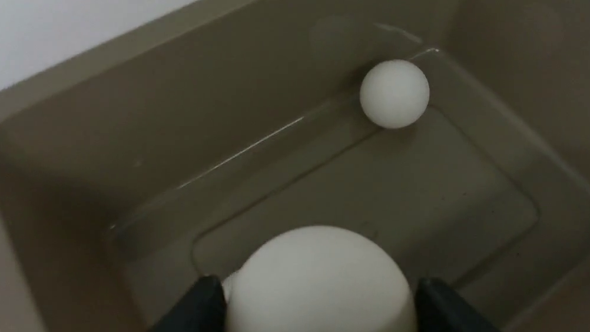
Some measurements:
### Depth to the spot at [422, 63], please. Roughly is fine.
around 36 cm

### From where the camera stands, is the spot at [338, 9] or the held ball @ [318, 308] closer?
the held ball @ [318, 308]

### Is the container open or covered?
It is open, with no lid over it.

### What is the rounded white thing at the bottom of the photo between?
The dark gripper fingers

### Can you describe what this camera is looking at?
The camera looks down into a plain grey-brown bin with a small white ball resting near the far side. In the foreground, a rounded white object sits between two dark gripper fingers. A pale surface shows beyond the bin's edge at the upper left.

